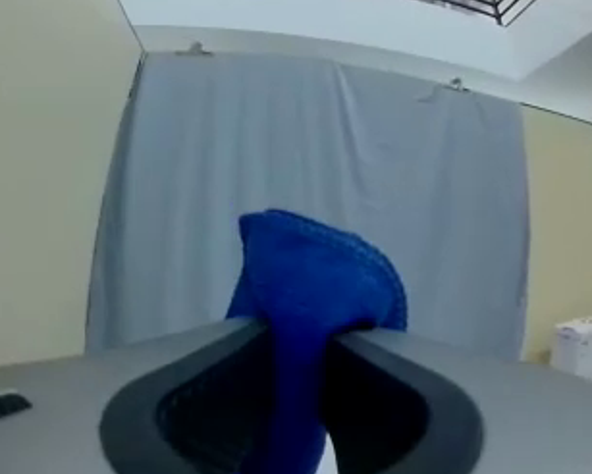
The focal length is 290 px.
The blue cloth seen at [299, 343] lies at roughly 0.108 m from the camera.
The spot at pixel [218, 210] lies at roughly 1.052 m from the camera.
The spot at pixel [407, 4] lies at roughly 1.822 m from the camera.
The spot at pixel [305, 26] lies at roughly 1.743 m from the camera.
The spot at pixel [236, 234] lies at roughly 1.058 m from the camera.
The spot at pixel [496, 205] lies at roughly 1.173 m from the camera.
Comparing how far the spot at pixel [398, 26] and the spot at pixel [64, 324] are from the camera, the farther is the spot at pixel [398, 26].
